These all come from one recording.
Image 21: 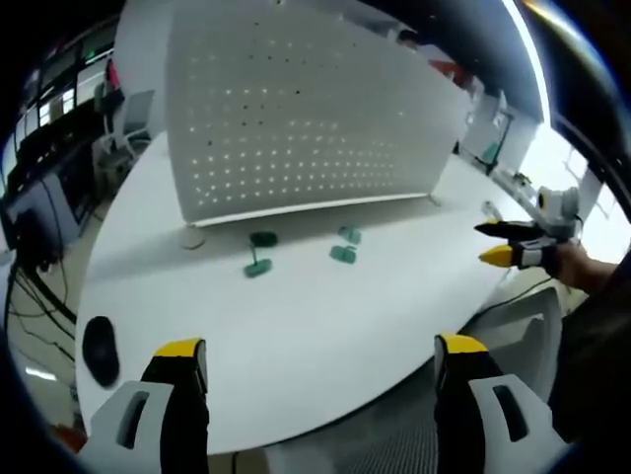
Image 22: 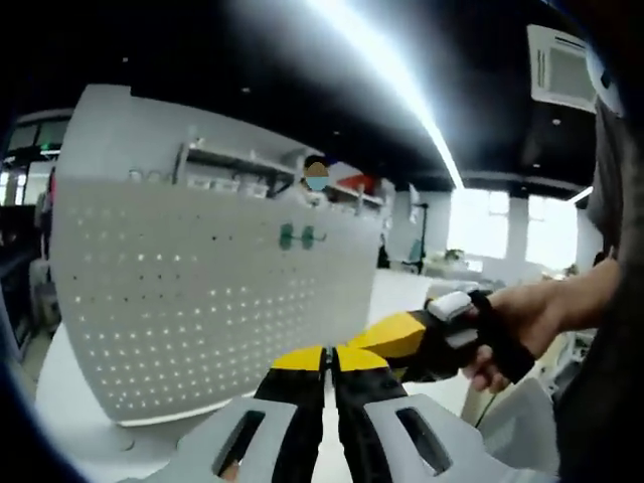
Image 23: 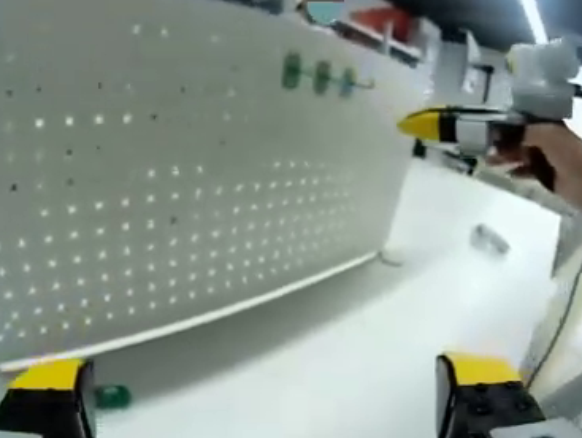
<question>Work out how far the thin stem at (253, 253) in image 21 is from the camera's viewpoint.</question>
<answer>About 32.6 cm from the camera.</answer>
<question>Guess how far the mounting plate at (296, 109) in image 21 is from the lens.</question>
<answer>The camera is 27.6 cm from the mounting plate at (296, 109) in image 21.</answer>
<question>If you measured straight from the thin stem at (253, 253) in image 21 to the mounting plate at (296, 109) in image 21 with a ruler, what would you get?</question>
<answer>That's roughly 23.8 cm.</answer>
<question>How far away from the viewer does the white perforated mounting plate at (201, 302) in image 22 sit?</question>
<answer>25.6 cm, roughly.</answer>
